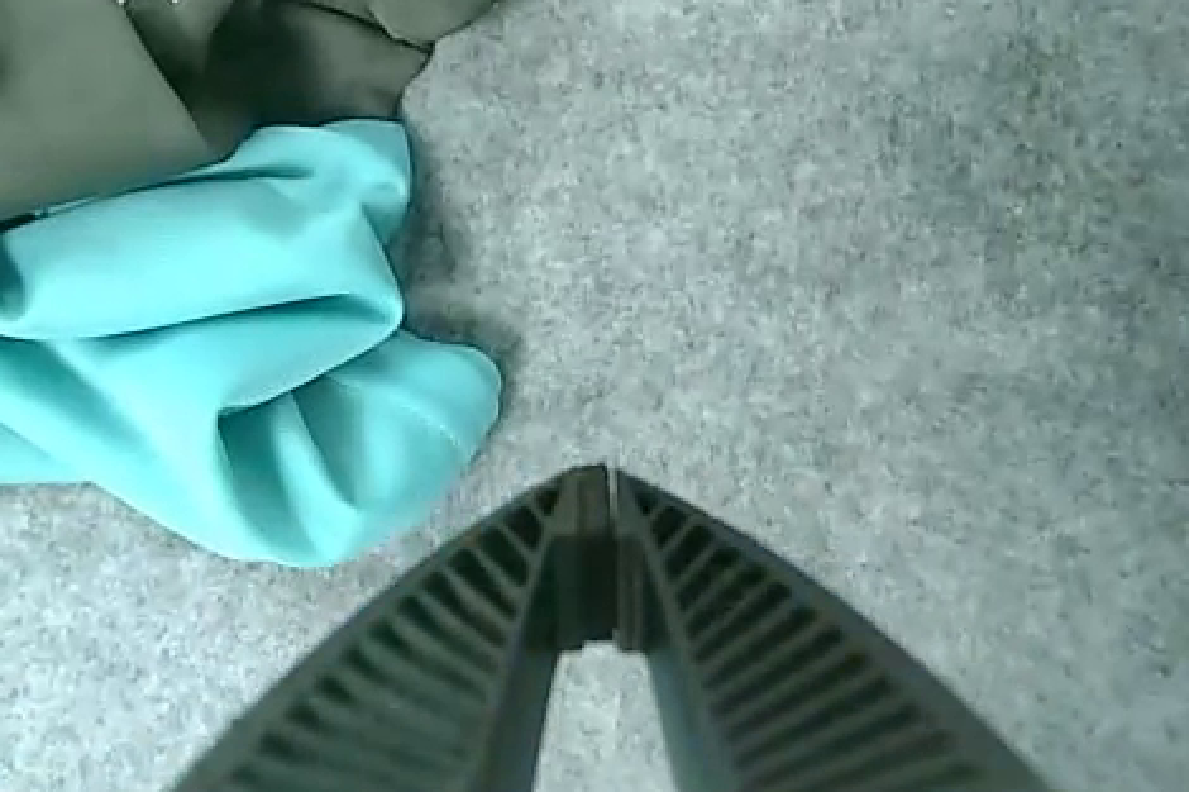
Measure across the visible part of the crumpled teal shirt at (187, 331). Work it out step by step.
Actual size ≈ 7.9 cm
Opposite edges: (187, 178), (187, 540)
Apparent size = 540 - 178 = 362 px
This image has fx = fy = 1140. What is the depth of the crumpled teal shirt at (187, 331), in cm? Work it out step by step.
Distance = focal length × actual size / apparent size = 1140 × 7.9 / 362 = 24.9 cm
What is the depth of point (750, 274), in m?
0.280
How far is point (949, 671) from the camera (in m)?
0.273
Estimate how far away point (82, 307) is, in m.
0.244
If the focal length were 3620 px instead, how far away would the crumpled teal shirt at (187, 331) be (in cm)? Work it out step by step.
Distance = focal length × actual size / apparent size = 3620 × 7.9 / 362 = 79.0 cm
